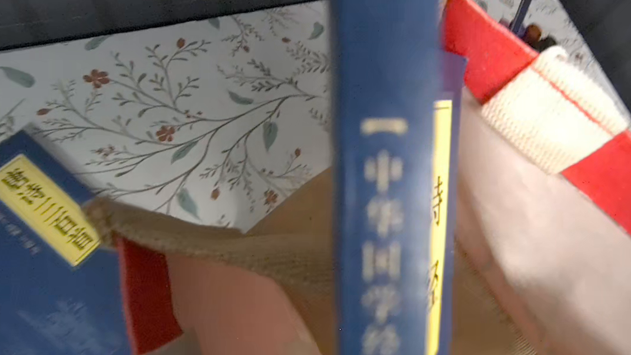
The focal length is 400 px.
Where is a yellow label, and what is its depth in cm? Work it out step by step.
Pixel: (17, 183)
Endpoints: (1, 167), (92, 251)
Span in the image = sqrt((92 - 1)^2 + (251 - 167)^2) = 124 px
Real span ≈ 9.2 cm
Depth = focal length * real span / span in the image = 400 * 9.2 / 124 = 29.7 cm
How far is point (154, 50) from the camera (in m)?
0.378
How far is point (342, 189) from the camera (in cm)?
4.6
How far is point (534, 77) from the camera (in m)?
0.142
